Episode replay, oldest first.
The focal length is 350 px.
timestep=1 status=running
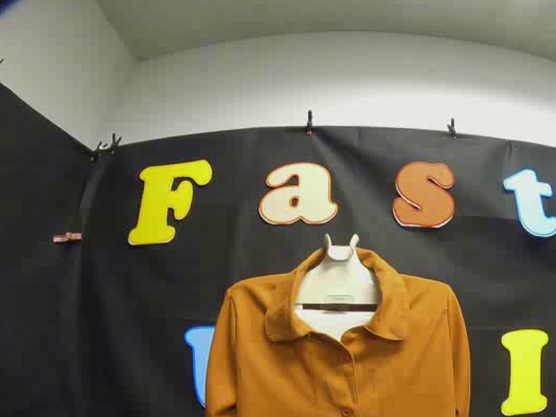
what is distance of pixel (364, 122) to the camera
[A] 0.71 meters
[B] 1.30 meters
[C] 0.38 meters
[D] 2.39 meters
B
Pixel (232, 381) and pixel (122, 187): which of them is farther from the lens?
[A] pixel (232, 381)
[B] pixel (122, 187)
B
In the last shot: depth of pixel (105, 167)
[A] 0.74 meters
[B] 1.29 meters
B
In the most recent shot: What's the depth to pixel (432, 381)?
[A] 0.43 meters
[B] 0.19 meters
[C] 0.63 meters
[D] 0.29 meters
A
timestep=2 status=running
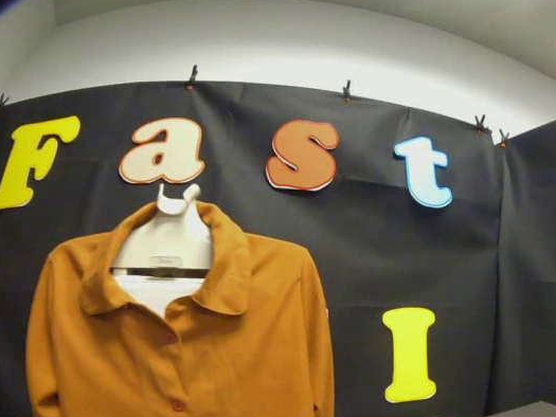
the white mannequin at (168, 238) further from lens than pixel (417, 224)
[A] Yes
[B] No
B
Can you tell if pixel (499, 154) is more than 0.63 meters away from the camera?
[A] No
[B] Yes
B
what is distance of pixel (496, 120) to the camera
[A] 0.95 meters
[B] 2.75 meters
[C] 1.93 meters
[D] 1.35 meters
D
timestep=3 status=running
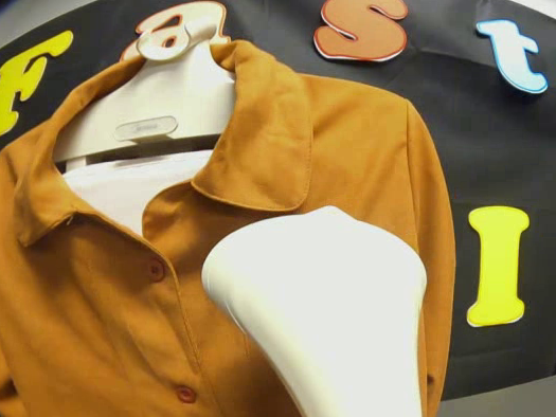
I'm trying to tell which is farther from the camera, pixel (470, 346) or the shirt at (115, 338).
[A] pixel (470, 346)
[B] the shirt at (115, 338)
A
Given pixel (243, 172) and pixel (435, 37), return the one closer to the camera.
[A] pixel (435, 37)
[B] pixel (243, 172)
B
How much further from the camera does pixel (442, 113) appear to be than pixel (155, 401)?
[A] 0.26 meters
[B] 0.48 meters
B
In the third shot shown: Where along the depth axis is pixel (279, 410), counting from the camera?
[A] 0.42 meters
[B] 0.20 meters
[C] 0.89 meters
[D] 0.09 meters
B
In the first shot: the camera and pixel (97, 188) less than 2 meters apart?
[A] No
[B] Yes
B
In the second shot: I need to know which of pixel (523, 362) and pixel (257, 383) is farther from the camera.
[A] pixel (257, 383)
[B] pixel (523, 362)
B
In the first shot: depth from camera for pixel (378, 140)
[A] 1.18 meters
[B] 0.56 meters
A
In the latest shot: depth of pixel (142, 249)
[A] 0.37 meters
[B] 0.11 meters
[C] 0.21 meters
C
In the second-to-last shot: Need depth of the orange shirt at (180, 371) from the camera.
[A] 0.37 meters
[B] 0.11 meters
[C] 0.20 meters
A
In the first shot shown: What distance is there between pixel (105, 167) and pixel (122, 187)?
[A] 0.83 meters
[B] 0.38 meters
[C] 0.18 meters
C
